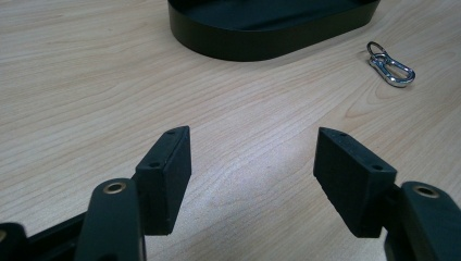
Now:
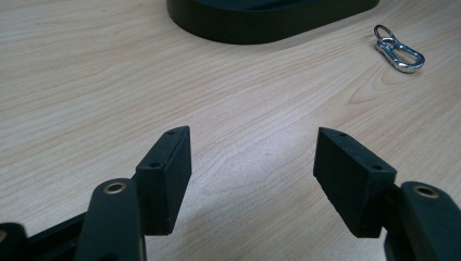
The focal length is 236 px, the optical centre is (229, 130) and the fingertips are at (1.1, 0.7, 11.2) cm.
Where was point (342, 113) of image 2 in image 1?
[339, 126]
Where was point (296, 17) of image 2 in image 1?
[293, 36]
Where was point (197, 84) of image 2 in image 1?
[201, 100]
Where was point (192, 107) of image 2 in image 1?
[197, 122]
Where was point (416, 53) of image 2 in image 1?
[407, 69]
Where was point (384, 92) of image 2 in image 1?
[378, 106]
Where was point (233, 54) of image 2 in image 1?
[234, 71]
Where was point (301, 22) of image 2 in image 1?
[298, 39]
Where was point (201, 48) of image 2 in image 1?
[204, 65]
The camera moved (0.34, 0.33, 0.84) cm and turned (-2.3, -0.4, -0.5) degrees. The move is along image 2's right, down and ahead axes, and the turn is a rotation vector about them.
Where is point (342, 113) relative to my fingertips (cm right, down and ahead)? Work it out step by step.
In image 1: (339, 126)
Lens distortion: small
Corrected for the turn = (339, 126) rotated by (2.3, 0.4, 0.5) degrees = (341, 117)
Disparity in y = 117 - 113 = 4 px, too small to triangulate
Estimated depth ≈ 17.0 cm
Right of the camera = (x - centre x) · depth / focal length = (342 - 229) · 17.0 / 236 = 8.1 cm
Down from the camera = (y - centre y) · depth / focal length = (113 - 130) · 17.0 / 236 = -1.2 cm
From the fingertips = (right, down, depth) - fingertips = (8.1, -1.2, 17.0) - (1.1, 0.7, 11.2) = (7.0, -1.9, 5.8) cm
Is that point where the fingertips would close? no
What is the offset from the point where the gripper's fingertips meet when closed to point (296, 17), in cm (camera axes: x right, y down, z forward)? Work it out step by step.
In image 1: (293, 36)
Lens distortion: small
Corrected for the turn = (293, 36) rotated by (2.3, 0.4, 0.5) degrees = (297, 25)
Disparity in y = 25 - 17 = 8 px, too small to triangulate
Estimated depth ≈ 21.8 cm
Right of the camera = (x - centre x) · depth / focal length = (296 - 229) · 21.8 / 236 = 6.2 cm
Down from the camera = (y - centre y) · depth / focal length = (17 - 130) · 21.8 / 236 = -10.4 cm
From the fingertips = (right, down, depth) - fingertips = (6.2, -10.4, 21.8) - (1.1, 0.7, 11.2) = (5.1, -11.1, 10.6) cm
Is that point where the fingertips would close? no
